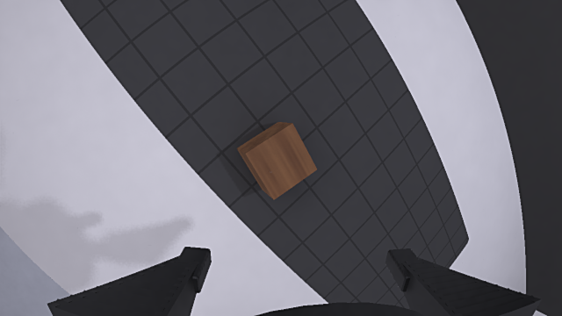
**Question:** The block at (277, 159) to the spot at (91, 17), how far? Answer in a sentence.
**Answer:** They're about 172 millimetres apart.

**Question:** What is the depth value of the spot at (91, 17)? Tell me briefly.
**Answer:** Looks like 157 millimetres.

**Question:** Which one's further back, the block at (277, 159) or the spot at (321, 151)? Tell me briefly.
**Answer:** The spot at (321, 151), I'd say.

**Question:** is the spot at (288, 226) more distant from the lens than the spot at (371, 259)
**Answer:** Nope

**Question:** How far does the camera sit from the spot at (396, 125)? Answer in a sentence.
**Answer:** It's 261 millimetres away.

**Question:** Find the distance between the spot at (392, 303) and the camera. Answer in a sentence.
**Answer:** That's 304 millimetres.

